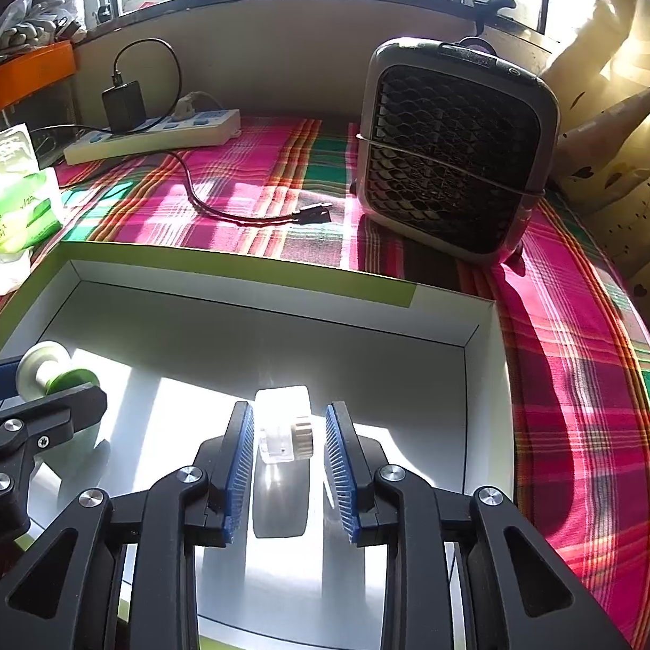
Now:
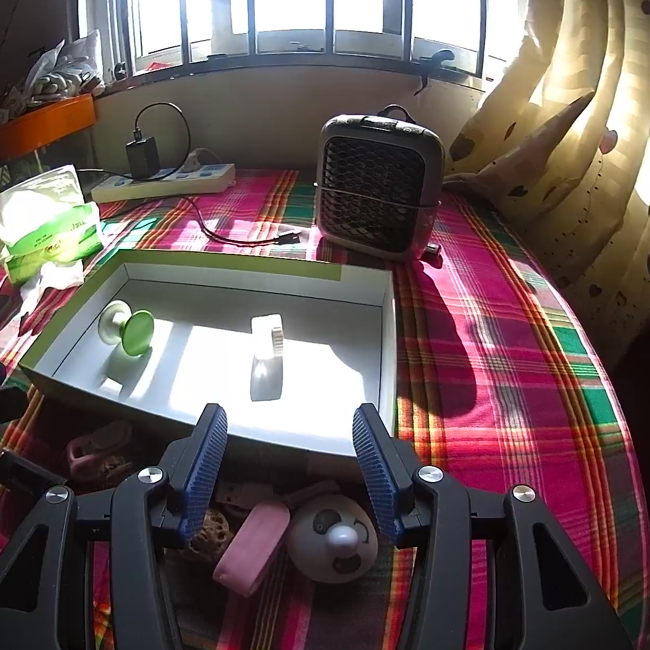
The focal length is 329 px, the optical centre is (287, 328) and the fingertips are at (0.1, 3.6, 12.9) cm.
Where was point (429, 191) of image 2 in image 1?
[539, 169]
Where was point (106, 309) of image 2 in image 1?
[30, 354]
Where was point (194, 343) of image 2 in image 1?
[163, 406]
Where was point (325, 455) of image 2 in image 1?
out of view
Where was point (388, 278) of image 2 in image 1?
[489, 312]
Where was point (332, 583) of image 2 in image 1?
out of view
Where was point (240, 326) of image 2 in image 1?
[239, 380]
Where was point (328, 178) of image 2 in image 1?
[383, 128]
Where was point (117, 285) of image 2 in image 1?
[62, 293]
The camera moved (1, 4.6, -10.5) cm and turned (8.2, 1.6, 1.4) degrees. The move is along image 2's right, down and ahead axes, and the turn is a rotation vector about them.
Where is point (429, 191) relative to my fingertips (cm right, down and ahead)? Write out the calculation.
Match in image 1: (539, 169)
Lens distortion: too large to triangulate
Estimated depth ≈ 23.8 cm
Right of the camera ≈ 11.9 cm
Down from the camera ≈ -11.5 cm
From the fingertips = (right, down, depth) − fingertips = (11.9, -11.5, 23.8) − (0.1, 3.6, 12.9) = (11.8, -15.1, 10.9) cm
If I closed now, would that point be between the fingertips? no
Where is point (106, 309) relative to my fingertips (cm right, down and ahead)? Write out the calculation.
Match in image 1: (30, 354)
Lens distortion: too large to triangulate
Estimated depth ≈ 21.0 cm
Right of the camera ≈ -12.9 cm
Down from the camera ≈ -1.4 cm
From the fingertips = (right, down, depth) − fingertips = (-12.9, -1.4, 21.0) − (0.1, 3.6, 12.9) = (-13.0, -5.0, 8.1) cm
If I closed now, would that point be between the fingertips? no
